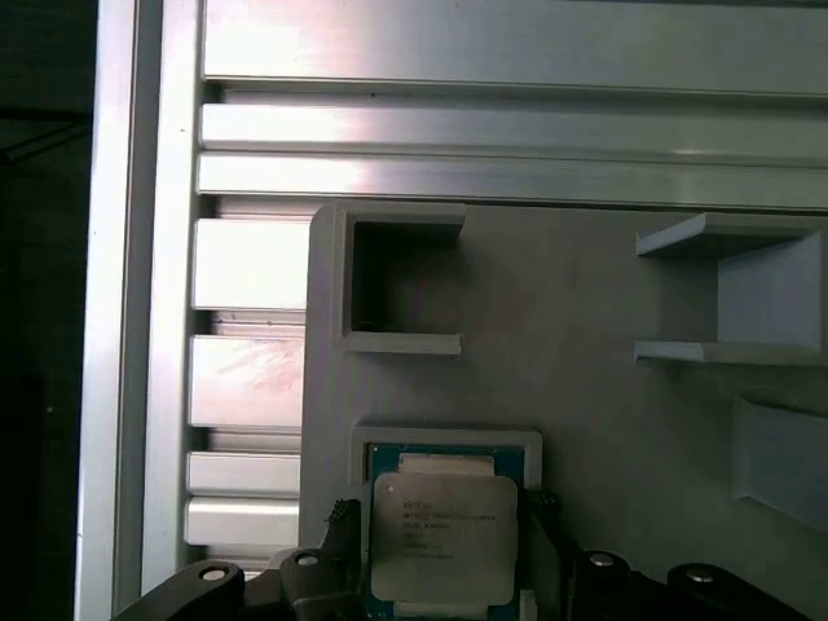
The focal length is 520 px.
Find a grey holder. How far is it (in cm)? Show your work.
Location: (771, 296)
Endpoints: (730, 362), (734, 225)
Apparent span = √((734 - 730)² + (362 - 225)²) = 137 px
Physical span ≈ 3.5 cm
Depth = focal length × physical span / apparent span = 520 × 3.5 / 137 = 13.3 cm
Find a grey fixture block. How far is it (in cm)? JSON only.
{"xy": [780, 445], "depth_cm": 14.8}
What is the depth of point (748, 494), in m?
0.162
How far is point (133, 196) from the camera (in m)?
0.176
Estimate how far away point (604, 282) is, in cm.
16.8
